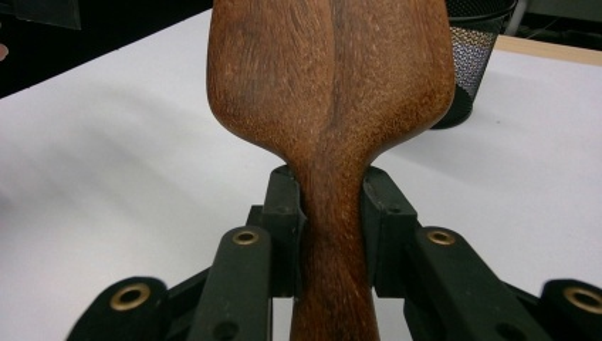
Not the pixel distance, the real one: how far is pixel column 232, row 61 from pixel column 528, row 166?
25.0 centimetres

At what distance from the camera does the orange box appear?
I don't see any orange box in this image.

